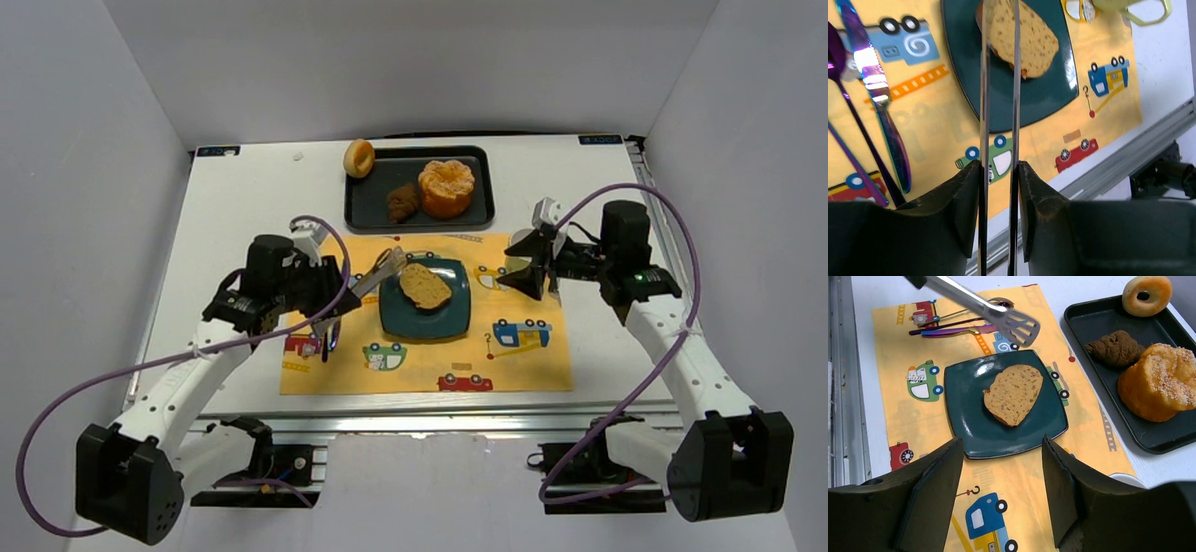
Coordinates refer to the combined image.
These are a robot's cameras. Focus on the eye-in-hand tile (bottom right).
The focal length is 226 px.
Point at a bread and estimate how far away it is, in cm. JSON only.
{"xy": [1012, 394], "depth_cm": 36.4}
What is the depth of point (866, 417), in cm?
36.7
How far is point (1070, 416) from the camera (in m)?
0.392
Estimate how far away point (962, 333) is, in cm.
45.0
